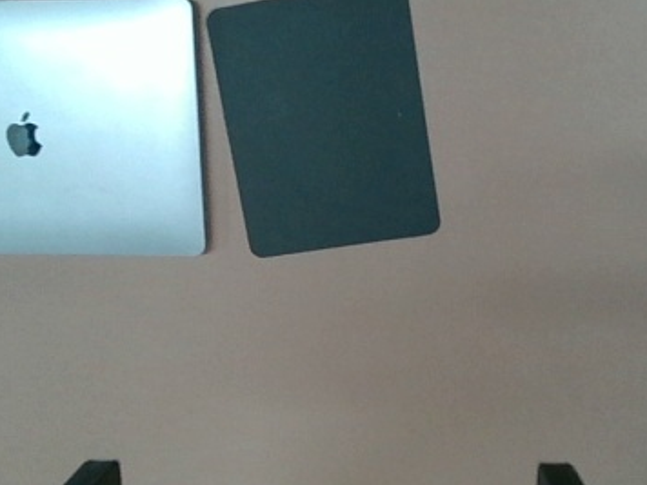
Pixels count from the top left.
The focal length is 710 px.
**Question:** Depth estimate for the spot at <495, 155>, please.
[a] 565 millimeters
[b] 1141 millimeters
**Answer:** [a] 565 millimeters

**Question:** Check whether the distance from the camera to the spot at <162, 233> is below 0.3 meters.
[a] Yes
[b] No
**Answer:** [b] No

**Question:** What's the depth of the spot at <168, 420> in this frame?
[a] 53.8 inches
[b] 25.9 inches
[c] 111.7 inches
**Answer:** [b] 25.9 inches

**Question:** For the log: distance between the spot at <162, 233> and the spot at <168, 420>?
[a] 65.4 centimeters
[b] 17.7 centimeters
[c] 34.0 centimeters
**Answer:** [b] 17.7 centimeters

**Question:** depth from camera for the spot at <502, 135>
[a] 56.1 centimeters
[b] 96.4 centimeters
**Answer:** [a] 56.1 centimeters

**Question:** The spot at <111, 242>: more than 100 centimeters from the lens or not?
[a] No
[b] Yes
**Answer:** [a] No

